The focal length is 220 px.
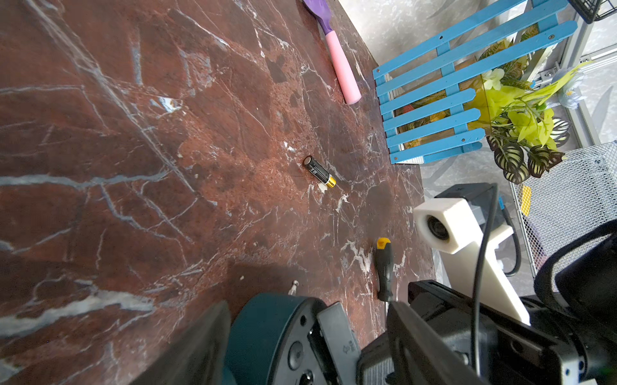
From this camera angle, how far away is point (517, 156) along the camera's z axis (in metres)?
0.451

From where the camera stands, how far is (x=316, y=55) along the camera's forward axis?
1.023 ft

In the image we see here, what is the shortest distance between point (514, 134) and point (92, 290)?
0.643 metres

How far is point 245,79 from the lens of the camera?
0.199m

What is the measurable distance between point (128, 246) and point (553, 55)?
928mm

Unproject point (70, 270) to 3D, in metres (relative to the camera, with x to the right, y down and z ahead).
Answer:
(-0.107, 0.034, 0.098)

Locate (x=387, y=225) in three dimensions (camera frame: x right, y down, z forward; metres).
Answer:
(0.153, 0.061, 0.411)

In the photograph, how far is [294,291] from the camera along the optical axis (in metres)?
0.200

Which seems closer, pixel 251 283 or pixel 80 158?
pixel 80 158

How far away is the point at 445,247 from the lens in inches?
5.95

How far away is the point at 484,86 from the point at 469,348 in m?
0.451

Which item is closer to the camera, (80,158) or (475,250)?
(80,158)

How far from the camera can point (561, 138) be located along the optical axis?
17.11 inches

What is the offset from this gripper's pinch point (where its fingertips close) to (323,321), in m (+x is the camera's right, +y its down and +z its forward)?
(0.010, 0.023, 0.034)

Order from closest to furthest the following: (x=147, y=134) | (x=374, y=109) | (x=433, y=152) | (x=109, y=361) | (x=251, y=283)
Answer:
1. (x=109, y=361)
2. (x=147, y=134)
3. (x=251, y=283)
4. (x=433, y=152)
5. (x=374, y=109)

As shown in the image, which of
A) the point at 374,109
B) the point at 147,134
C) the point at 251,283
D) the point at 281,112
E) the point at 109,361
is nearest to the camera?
the point at 109,361

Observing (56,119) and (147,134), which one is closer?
(56,119)

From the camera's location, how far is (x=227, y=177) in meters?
0.167

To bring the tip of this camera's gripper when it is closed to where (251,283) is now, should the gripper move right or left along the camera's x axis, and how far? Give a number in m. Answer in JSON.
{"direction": "left", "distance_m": 0.043}

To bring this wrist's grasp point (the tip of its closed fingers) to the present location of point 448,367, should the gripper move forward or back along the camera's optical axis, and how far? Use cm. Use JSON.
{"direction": "back", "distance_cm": 3.5}

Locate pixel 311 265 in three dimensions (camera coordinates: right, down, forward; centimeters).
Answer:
(0.4, 7.2, 22.4)

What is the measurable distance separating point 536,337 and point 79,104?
279 millimetres

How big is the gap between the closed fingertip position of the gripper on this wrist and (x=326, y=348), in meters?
0.057

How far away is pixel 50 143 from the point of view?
0.100m

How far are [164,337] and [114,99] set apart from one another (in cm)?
12.8

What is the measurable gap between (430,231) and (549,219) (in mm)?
668

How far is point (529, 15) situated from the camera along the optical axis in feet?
1.123
